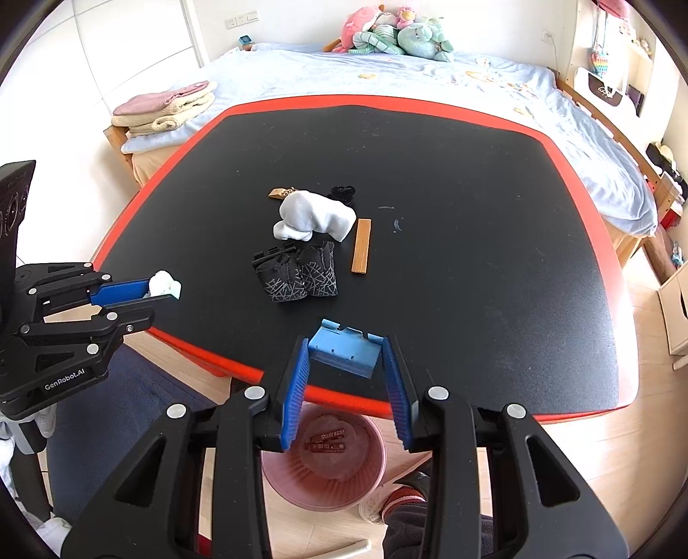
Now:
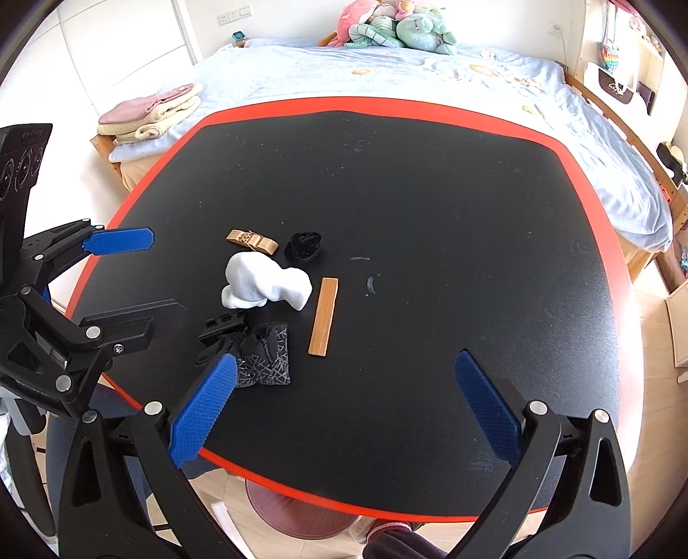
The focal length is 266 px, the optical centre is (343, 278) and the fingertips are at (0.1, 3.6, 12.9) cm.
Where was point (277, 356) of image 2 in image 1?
[330, 266]
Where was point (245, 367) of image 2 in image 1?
[301, 275]
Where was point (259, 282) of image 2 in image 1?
[315, 210]
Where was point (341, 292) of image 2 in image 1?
[374, 229]
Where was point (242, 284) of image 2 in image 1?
[300, 212]
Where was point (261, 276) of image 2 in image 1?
[316, 206]
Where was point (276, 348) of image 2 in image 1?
[329, 259]
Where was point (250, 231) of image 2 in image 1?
[292, 188]
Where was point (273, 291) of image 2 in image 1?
[326, 218]
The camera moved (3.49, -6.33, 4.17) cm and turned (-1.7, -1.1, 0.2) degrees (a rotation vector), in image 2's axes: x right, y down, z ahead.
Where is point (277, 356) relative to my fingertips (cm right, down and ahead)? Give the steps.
Same point in image 1: (330, 266)
Lens distortion: small
With the camera's turn undone = (330, 266) rotated by (1.7, 1.1, -0.2) degrees = (335, 258)
Disparity in y = 258 − 356 = -98 px
Pixels from centre = 258 − 278 = -20 px
Depth = (focal length × move down − pixels from centre × move ahead) / disparity = (266 × (-6.33) − (-20) × 4.17) / (-98) = (-1683.78 − (-83.4)) / (-98) = -1600.38 / (-98) = 16.3 cm
Right of the camera ≈ -4.3 cm
Down from the camera ≈ 5.0 cm
Offset = (right, down, depth) − fingertips = (-4.3, 5.0, 16.3) − (0.1, 3.6, 12.9) = (-4.4, 1.4, 3.4) cm
Between the fingers? no
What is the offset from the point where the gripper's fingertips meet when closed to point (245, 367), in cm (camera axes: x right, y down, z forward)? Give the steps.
Same point in image 1: (301, 275)
Lens distortion: small
With the camera's turn undone = (301, 275) rotated by (1.7, 1.1, -0.2) degrees = (306, 267)
Disparity in y = 267 − 367 = -100 px
Pixels from centre = 267 − 278 = -11 px
Depth = (focal length × move down − pixels from centre × move ahead) / disparity = (266 × (-6.33) − (-11) × 4.17) / (-100) = (-1683.78 − (-45.87)) / (-100) = -1637.91 / (-100) = 16.4 cm
Right of the camera ≈ -6.6 cm
Down from the camera ≈ 5.9 cm
Offset = (right, down, depth) − fingertips = (-6.6, 5.9, 16.4) − (0.1, 3.6, 12.9) = (-6.7, 2.3, 3.5) cm
Between the fingers? no
